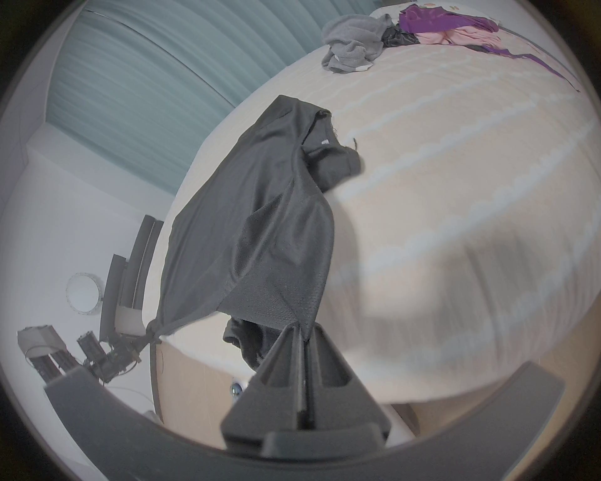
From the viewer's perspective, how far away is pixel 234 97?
1074mm

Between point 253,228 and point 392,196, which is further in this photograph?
point 253,228

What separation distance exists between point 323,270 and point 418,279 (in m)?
0.07

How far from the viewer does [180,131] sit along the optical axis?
1.26 m

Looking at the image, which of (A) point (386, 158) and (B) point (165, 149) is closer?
(A) point (386, 158)

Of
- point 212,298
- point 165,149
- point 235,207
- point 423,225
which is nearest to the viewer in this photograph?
point 423,225

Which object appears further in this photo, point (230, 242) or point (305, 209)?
point (230, 242)

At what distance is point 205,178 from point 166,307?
41.1 centimetres

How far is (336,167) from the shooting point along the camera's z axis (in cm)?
16.3

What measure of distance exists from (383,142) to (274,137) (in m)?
0.20

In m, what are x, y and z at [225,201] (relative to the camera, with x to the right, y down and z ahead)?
(-0.137, -0.072, 0.278)

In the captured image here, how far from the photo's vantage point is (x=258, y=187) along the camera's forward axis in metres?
0.22

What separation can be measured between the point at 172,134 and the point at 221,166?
176.8 cm

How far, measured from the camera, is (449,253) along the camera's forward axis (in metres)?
0.09

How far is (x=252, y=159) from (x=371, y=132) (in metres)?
0.21

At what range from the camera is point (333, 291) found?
0.13 m

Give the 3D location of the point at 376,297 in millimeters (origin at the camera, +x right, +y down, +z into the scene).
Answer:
(54, 40, 107)

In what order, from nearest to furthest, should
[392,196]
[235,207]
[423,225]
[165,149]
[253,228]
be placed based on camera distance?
[423,225]
[392,196]
[253,228]
[235,207]
[165,149]

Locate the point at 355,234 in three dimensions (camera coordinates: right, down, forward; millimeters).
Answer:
(46, -5, 133)

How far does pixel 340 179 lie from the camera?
0.16m

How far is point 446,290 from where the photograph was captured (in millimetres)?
82

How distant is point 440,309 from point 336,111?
283mm

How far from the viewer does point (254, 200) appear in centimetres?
21.2
